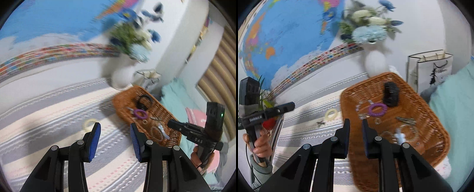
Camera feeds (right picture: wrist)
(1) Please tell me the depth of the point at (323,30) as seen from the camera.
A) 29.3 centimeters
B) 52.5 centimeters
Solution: A
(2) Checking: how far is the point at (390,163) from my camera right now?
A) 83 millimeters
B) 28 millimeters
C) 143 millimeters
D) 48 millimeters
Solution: D
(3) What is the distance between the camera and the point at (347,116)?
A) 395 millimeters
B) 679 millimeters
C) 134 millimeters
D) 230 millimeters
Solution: D
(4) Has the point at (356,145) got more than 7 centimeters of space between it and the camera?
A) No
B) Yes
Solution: B
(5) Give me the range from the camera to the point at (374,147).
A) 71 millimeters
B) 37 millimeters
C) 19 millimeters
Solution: A
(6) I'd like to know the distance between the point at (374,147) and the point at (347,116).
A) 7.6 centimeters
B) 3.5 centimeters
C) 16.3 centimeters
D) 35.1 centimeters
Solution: C
